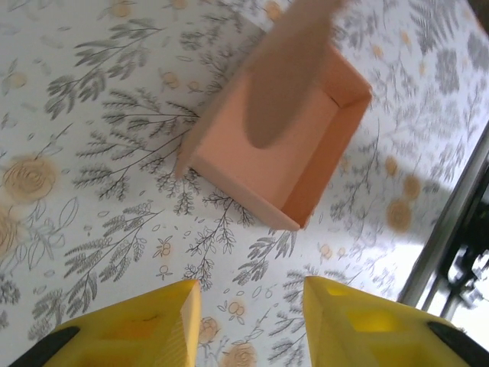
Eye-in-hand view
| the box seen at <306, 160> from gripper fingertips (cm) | 19.9 |
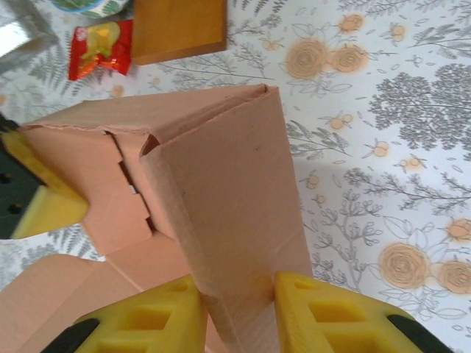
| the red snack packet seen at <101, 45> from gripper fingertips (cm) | 37.0 |
